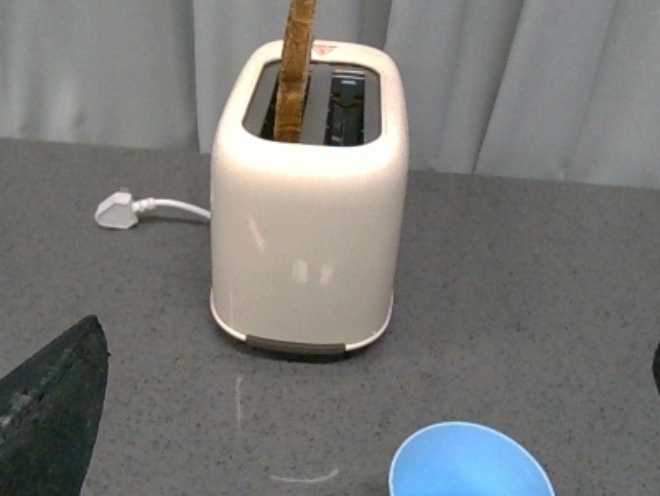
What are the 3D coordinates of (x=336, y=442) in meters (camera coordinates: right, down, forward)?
(0.004, 0.124, 0.425)

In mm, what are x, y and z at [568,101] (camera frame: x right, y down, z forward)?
(241, -148, 661)

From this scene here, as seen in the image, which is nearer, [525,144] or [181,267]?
[181,267]

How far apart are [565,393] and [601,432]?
37 millimetres

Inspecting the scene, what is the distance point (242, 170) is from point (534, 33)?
36.8cm

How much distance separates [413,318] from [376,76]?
0.625 feet

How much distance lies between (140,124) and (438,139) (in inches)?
12.88

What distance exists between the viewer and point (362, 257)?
42.3cm

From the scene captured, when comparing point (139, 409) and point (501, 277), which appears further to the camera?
point (501, 277)

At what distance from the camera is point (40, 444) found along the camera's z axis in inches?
3.11

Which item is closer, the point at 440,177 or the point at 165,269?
the point at 165,269

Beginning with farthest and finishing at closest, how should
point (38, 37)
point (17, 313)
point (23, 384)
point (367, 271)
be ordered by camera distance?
point (38, 37) > point (17, 313) > point (367, 271) > point (23, 384)

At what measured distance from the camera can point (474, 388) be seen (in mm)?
469

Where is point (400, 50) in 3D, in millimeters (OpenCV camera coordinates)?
(69, -192, 635)

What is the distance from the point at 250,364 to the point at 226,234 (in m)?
0.104

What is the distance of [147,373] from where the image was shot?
458mm

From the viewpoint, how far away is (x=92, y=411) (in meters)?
0.094

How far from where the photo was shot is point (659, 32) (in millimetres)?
619

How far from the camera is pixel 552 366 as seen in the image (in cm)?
49.1

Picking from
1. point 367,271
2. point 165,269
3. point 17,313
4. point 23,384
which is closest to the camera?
point 23,384

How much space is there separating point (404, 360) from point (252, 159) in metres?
0.193

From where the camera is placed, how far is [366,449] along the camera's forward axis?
0.422 metres

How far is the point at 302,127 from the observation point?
43.1 cm
